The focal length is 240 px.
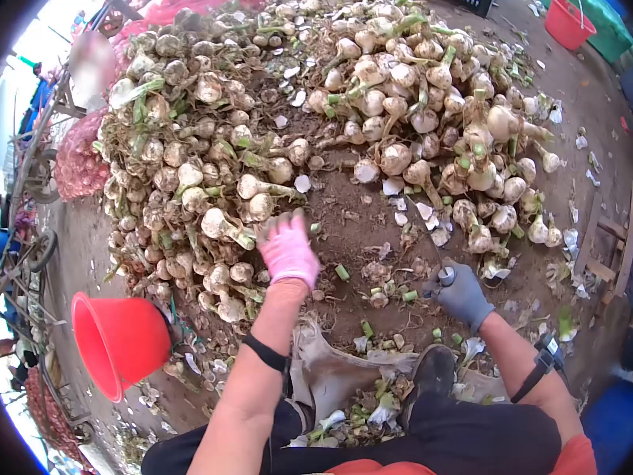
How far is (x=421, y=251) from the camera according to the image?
0.454 meters

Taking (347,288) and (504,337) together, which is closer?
(504,337)

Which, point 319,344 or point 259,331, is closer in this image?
point 259,331

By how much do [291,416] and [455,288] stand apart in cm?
41.3

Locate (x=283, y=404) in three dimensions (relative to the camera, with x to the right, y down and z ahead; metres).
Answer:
(-0.074, 0.351, 0.421)

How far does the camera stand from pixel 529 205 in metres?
0.366

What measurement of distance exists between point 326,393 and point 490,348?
347mm

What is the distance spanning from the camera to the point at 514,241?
0.410 metres

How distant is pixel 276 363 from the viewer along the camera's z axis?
284 millimetres

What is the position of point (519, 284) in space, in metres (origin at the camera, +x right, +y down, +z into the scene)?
(0.456, 0.109, 0.398)

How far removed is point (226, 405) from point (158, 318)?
1.480 ft

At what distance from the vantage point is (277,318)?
0.317m

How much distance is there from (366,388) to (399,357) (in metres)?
0.109

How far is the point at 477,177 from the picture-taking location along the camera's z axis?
0.353 meters

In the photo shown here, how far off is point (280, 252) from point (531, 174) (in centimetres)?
52.8

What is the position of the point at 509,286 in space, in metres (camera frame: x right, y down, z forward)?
(0.426, 0.111, 0.406)

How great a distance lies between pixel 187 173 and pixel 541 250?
789 mm

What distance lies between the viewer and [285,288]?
333 millimetres

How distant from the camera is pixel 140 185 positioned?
1.581 feet

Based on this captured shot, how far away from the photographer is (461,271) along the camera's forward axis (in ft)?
1.055

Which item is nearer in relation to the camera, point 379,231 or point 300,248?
point 300,248
